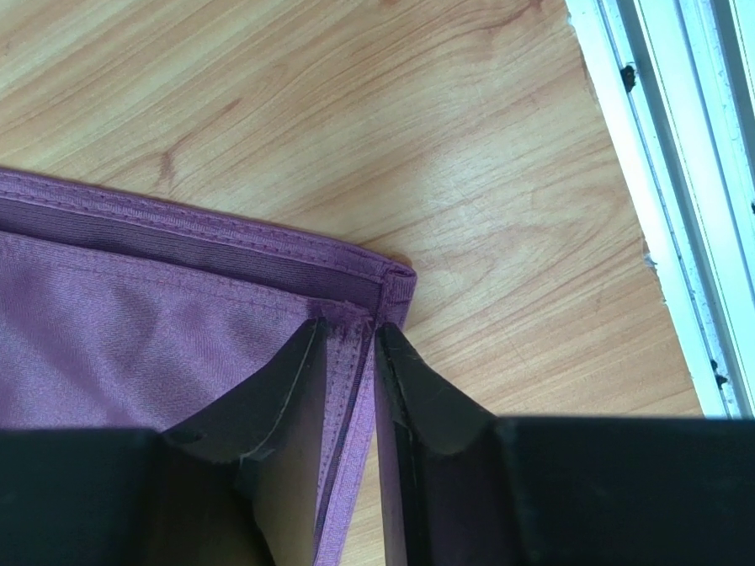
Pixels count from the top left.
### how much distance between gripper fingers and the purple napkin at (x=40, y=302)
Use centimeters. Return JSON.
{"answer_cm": 8.6}

